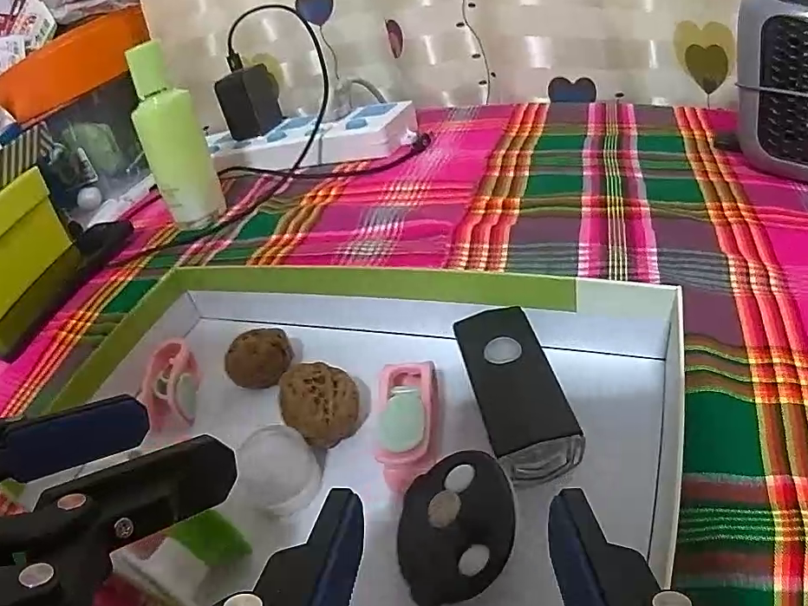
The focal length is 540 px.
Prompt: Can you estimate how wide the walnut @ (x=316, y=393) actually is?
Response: The breadth of the walnut @ (x=316, y=393) is about 1.1 in.

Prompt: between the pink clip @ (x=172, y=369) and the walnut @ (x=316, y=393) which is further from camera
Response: In this photo, of the pink clip @ (x=172, y=369) and the walnut @ (x=316, y=393), the more distant one is the pink clip.

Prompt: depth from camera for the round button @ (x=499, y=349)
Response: In camera coordinates, the round button @ (x=499, y=349) has a depth of 7.1 in.

